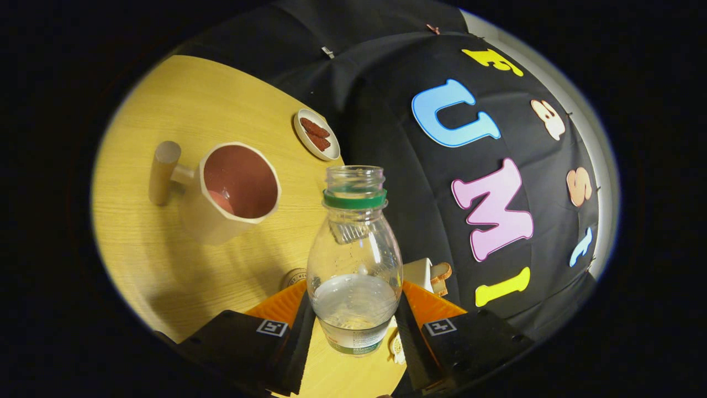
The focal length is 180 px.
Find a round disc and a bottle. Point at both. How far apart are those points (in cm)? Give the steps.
Round disc: at (293, 276), depth ~ 25.5 cm
Bottle: at (354, 260), depth ~ 8.9 cm
Gap in the image plane ~ 13.9 cm
Depth gap = 25.5 - 8.9 = 16.6 cm
Straight-line distance = sqrt(gap in the image plane**2 + depth gap**2) = sqrt(13.9**2 + 16.6**2) = 21.7 cm
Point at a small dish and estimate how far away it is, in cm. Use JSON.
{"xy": [317, 134], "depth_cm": 53.1}
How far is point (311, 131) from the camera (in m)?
0.51
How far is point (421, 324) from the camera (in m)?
0.07
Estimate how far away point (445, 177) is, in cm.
57.6
